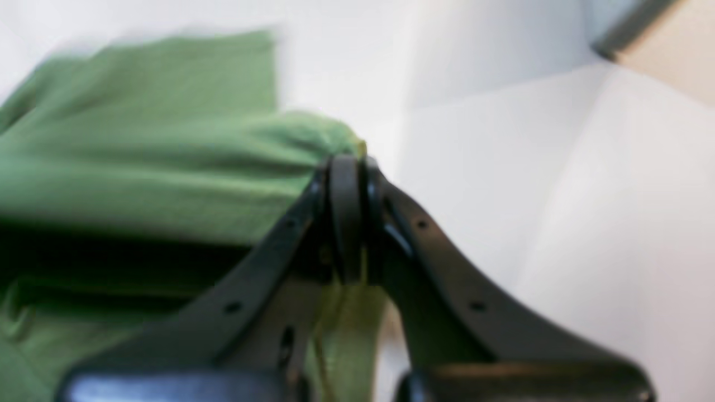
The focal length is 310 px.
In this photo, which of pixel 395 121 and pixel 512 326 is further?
pixel 395 121

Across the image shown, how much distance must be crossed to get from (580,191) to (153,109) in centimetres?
29.3

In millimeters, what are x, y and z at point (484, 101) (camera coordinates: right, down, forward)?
(96, -76, 234)

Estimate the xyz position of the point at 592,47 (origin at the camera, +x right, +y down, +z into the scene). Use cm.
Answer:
(20.5, -13.5, 26.6)

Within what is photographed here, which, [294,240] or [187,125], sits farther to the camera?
[187,125]

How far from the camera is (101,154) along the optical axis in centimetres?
17.5

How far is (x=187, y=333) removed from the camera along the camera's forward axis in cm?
5.0

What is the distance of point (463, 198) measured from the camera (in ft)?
0.672

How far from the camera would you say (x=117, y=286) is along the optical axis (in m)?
0.159

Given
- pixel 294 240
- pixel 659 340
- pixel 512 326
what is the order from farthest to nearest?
1. pixel 659 340
2. pixel 294 240
3. pixel 512 326

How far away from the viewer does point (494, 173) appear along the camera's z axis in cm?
21.4

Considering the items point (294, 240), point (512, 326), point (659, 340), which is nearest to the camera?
point (512, 326)

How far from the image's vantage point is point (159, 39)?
0.211 metres

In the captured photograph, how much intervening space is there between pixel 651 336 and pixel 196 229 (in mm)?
281

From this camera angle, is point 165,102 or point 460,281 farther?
point 165,102

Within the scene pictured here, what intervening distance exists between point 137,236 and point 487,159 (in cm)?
22.1

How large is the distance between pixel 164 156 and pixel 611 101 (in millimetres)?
335

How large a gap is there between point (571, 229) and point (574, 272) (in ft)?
0.095

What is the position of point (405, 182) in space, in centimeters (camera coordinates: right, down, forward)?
(3.1, -1.2, 20.4)

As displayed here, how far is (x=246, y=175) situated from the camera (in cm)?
18.2

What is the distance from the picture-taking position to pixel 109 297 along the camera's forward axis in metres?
0.159

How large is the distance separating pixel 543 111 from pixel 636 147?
0.258 ft

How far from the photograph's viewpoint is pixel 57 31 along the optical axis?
0.212m
